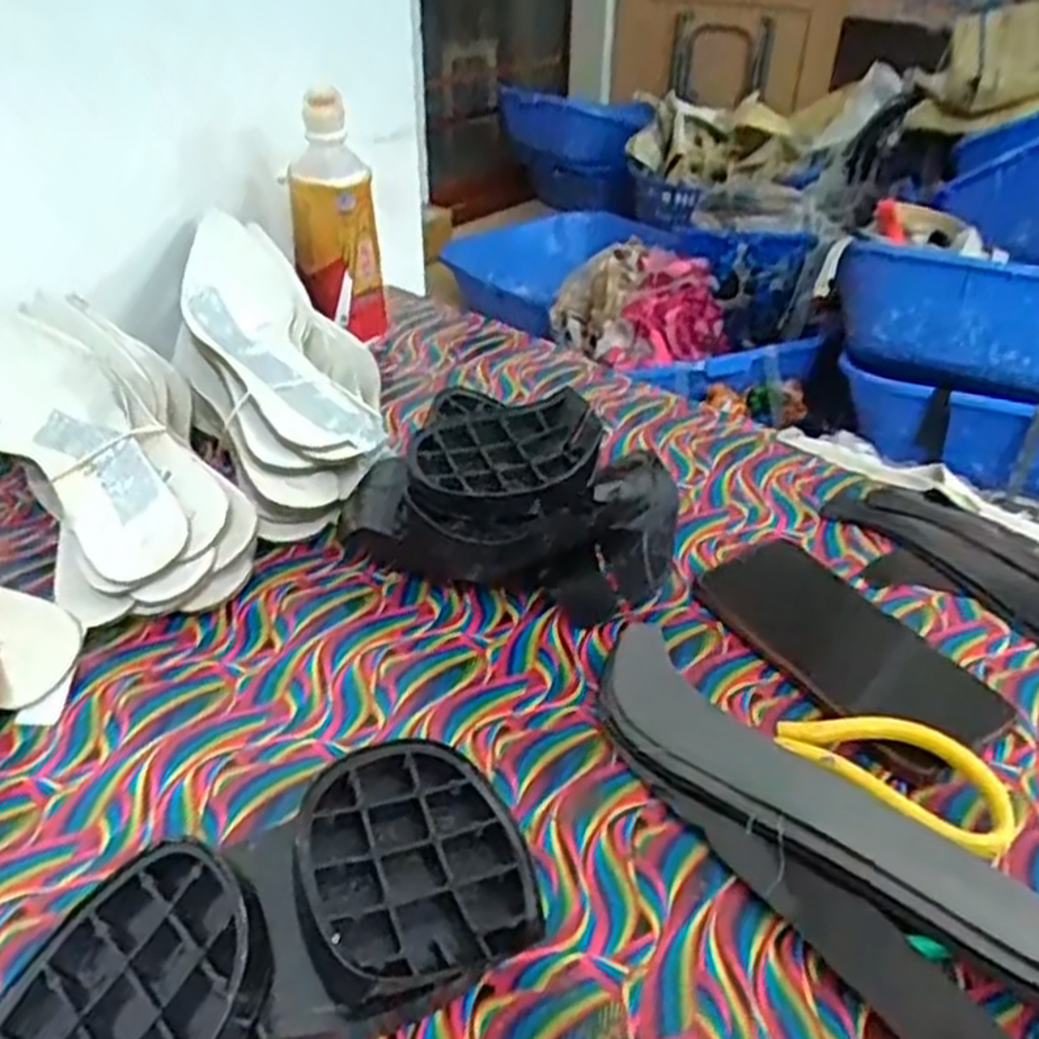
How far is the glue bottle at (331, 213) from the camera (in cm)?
73.6
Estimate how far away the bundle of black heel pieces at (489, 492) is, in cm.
55.8
